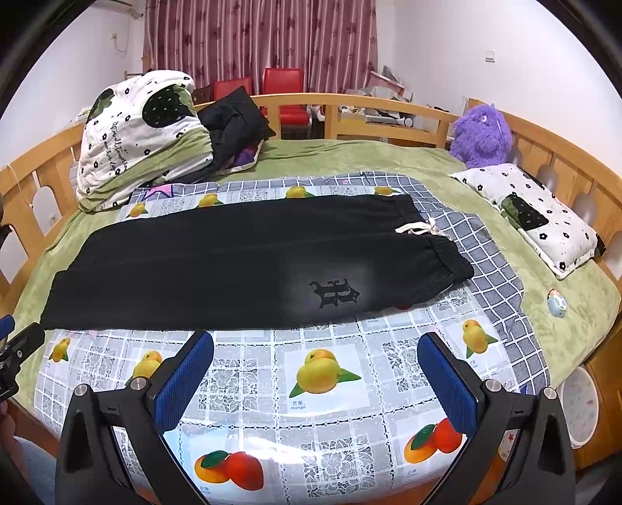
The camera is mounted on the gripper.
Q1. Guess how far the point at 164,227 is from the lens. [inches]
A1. Roughly 19.3 in from the viewpoint.

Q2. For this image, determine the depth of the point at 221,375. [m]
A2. About 0.271 m from the camera.

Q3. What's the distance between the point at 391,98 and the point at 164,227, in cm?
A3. It's about 198.4 cm.

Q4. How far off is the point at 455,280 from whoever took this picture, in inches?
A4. Somewhere near 14.7 in.

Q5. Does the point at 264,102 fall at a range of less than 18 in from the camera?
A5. No

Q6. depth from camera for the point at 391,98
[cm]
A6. About 159.2 cm from the camera.

